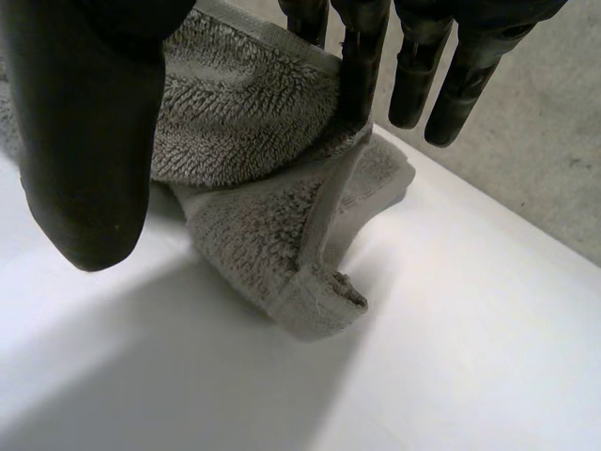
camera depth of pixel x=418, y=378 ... 0.268 m
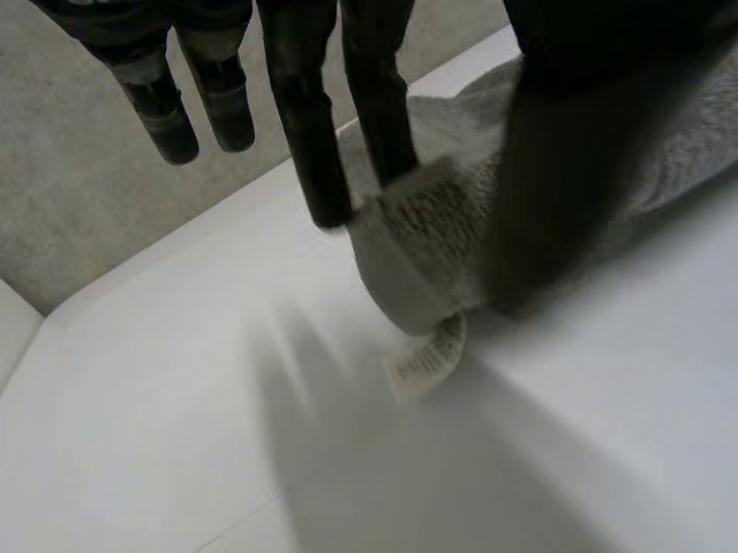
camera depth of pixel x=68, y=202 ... 0.580 m
